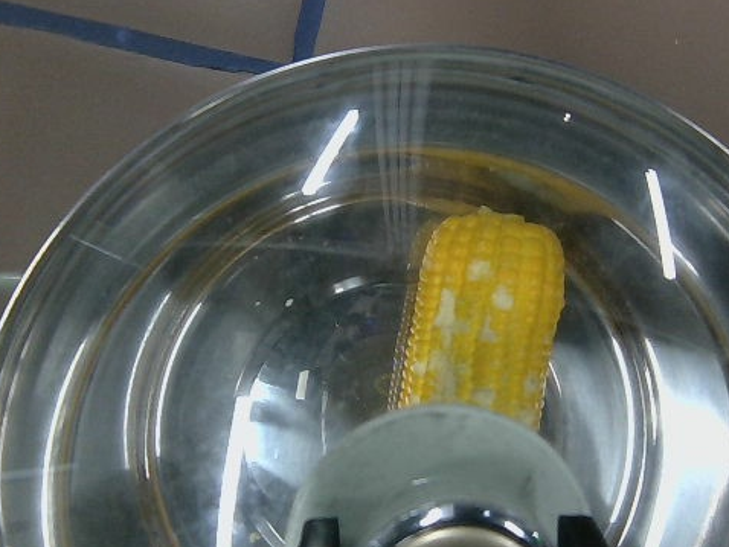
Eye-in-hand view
Seen from the camera, the spot at x=513, y=67 lies at a depth of 19.4 centimetres.
In this image, the depth of the spot at x=584, y=32 is roughly 32.3 centimetres.
The photo places the spot at x=380, y=215 at a depth of 25.5 centimetres.
